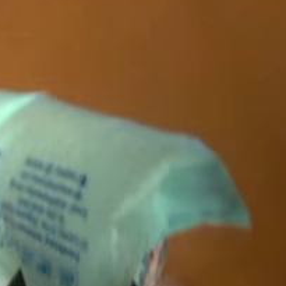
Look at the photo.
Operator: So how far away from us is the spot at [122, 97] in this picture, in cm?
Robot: About 27.5 cm.
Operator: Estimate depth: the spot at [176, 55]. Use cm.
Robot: About 28.4 cm.
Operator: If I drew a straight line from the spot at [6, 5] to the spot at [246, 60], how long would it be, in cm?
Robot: About 16.2 cm.
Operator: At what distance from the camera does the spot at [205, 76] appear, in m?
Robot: About 0.298 m.
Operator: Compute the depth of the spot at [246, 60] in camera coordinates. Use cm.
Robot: About 30.9 cm.
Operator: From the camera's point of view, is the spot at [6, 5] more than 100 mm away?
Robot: Yes.
